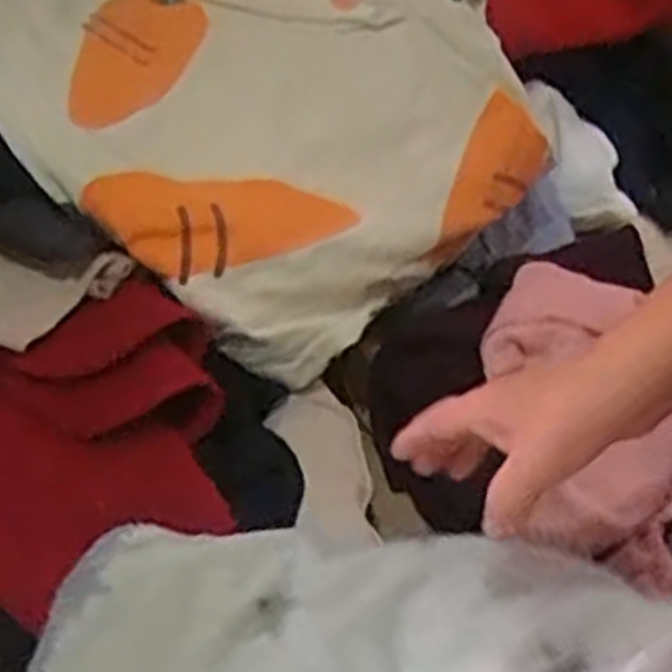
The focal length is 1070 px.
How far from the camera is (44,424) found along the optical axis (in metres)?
0.671

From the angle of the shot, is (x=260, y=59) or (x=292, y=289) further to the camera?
(x=260, y=59)

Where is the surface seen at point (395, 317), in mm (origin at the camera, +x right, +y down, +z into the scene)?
(48, -15, 870)

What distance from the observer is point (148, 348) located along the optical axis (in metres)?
0.698

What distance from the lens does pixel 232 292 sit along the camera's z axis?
0.740 meters

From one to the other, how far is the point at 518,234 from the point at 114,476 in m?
0.443

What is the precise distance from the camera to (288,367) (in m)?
0.768

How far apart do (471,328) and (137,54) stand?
1.160 ft

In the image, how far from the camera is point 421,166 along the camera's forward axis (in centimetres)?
81.5

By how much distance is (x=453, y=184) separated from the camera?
814 millimetres

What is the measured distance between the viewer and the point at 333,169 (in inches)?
31.40

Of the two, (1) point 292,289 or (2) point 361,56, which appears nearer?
(1) point 292,289

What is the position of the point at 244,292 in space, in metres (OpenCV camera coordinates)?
(-0.064, -0.030, 0.743)

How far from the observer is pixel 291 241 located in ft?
2.504

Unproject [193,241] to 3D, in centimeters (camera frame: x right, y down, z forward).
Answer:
(-9.7, -6.5, 73.3)

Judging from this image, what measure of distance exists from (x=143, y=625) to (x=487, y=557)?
0.194m

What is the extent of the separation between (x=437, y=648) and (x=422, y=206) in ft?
1.181

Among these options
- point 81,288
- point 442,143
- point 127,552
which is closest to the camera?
point 127,552

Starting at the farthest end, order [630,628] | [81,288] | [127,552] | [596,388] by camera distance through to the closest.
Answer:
[81,288], [127,552], [630,628], [596,388]

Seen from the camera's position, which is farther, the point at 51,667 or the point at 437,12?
the point at 437,12

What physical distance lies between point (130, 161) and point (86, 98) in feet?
0.217

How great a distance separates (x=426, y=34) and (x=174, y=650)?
51.8cm

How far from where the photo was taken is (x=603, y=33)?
108.3 centimetres
